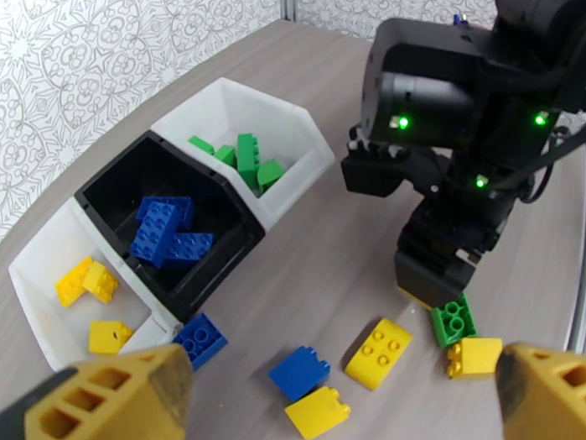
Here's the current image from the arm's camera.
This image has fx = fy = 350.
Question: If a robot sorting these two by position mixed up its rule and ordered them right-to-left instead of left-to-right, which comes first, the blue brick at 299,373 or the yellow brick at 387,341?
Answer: the yellow brick

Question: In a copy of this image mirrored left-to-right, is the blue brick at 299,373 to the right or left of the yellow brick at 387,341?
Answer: right

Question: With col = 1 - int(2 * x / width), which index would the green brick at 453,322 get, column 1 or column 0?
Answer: column 0

